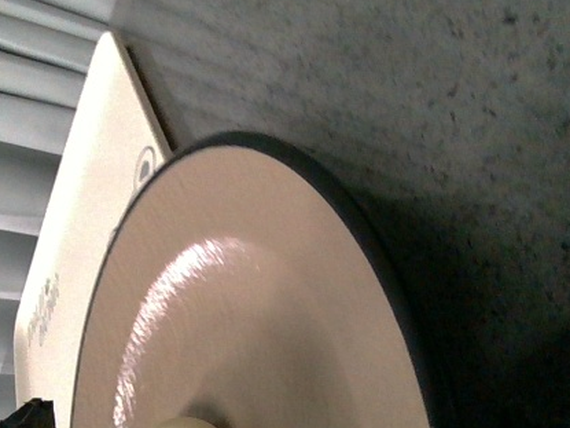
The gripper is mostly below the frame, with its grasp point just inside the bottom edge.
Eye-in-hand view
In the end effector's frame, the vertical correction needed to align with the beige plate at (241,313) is 0.036 m down.
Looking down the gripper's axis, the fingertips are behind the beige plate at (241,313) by 0.092 m.
